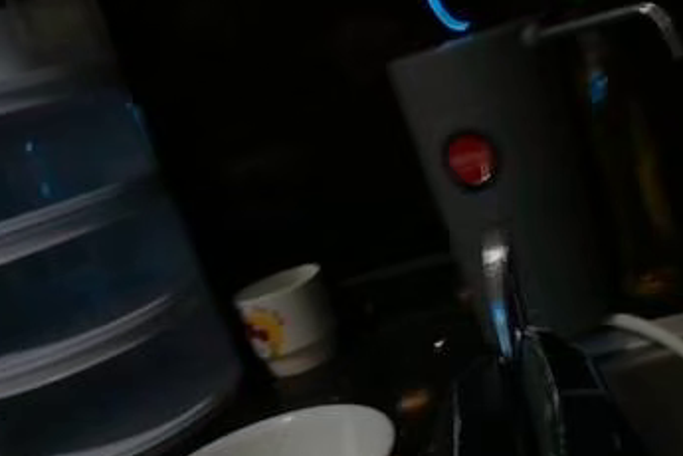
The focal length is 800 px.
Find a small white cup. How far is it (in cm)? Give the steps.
Pixel: (290, 316)
Edge pixels: (248, 337), (331, 310)
Apparent size = sqrt((331 - 248)**2 + (337 - 310)**2) = 87 px
Physical size ~ 8.0 cm
Depth = focal length * physical size / apparent size = 800 * 8.0 / 87 = 73.6 cm
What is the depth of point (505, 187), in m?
0.583
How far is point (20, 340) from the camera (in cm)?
65.3
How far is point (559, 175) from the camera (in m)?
0.604
